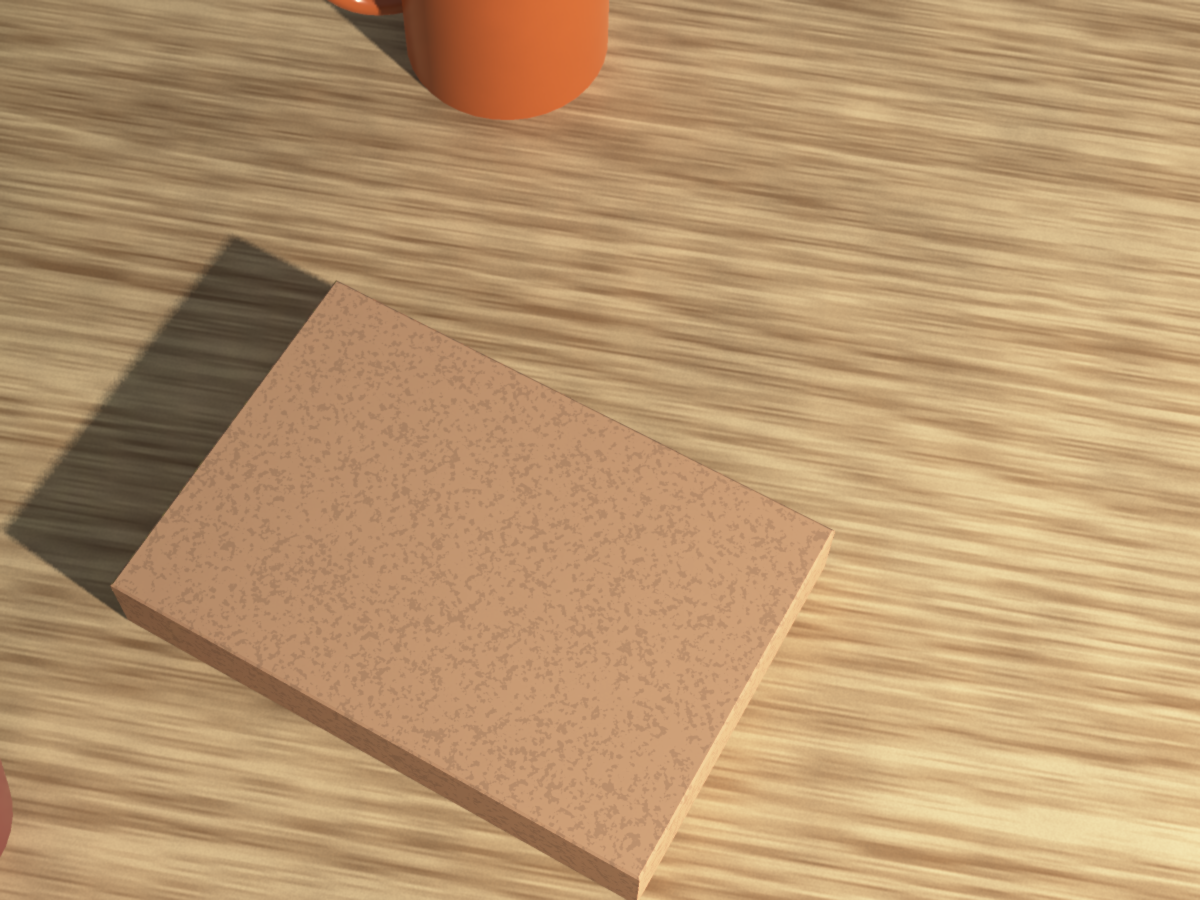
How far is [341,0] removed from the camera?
733mm

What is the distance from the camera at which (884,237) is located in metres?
0.726

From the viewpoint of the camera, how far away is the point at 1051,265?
722 millimetres

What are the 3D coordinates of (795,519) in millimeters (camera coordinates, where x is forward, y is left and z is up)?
(639, -64, -23)

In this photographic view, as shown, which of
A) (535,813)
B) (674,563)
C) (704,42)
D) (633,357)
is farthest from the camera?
(704,42)

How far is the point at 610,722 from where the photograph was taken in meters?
0.606

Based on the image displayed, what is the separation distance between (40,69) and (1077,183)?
1.315 feet

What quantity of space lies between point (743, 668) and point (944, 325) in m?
0.169

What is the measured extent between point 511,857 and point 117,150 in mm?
312

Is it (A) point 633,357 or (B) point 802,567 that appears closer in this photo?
(B) point 802,567

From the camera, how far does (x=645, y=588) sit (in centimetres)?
62.6

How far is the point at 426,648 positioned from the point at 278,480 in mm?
78

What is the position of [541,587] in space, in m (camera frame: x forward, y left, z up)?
(0.626, 0.019, -0.044)

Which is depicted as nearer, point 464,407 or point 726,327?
point 464,407

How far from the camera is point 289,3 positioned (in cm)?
77.2

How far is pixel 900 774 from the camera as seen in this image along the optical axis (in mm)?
631

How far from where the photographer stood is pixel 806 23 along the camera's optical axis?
0.772m
